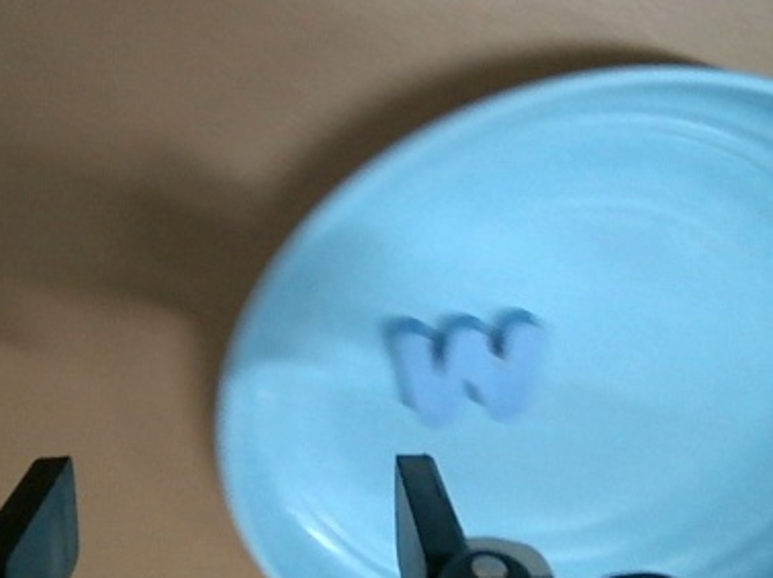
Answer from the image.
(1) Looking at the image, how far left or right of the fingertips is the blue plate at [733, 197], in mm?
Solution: 124 mm to the right
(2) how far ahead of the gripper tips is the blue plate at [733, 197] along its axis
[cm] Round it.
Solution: 4 cm
